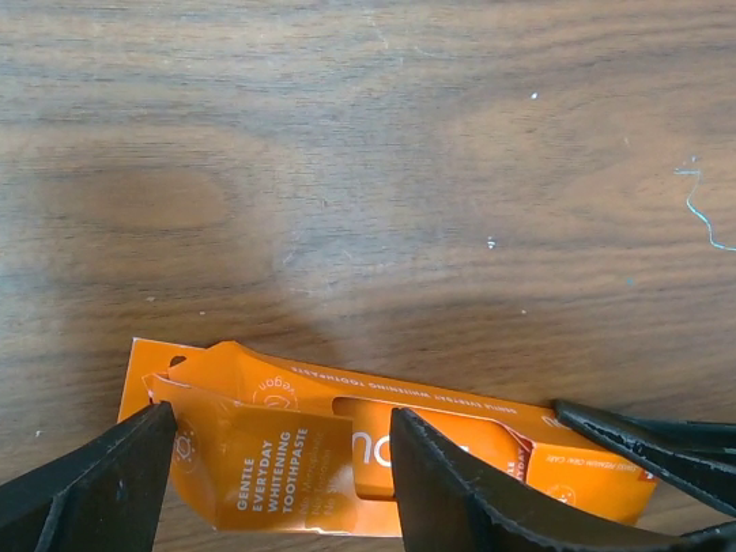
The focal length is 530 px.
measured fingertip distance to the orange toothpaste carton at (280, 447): 0.011 metres.
